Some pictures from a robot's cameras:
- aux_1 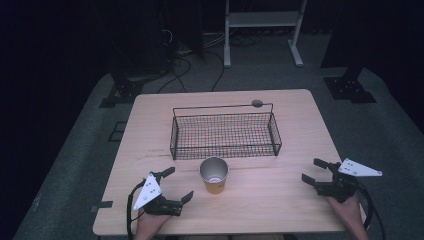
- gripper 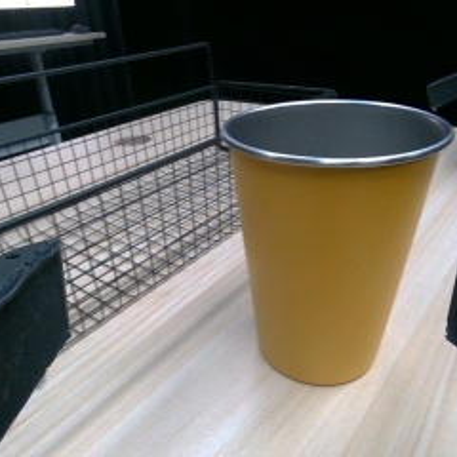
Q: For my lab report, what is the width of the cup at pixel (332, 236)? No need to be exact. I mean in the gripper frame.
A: 7 cm
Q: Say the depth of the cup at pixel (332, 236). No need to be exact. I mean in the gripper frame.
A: 14 cm
